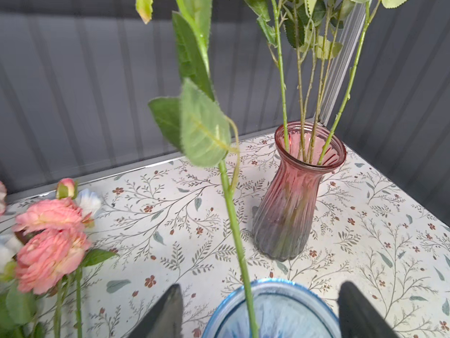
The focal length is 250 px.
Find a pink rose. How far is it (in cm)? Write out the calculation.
Position in the image: (50, 257)
Endpoints: (33, 237), (63, 276)
Span in pixels = sqrt((63 - 33)**2 + (276 - 237)**2) = 49 px
Actual span ~ 6.2 cm
Depth = focal length * actual span / span in pixels = 250 * 6.2 / 49 = 31.6 cm
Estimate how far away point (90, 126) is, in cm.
47.4
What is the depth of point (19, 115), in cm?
40.1
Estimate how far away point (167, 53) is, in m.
0.476
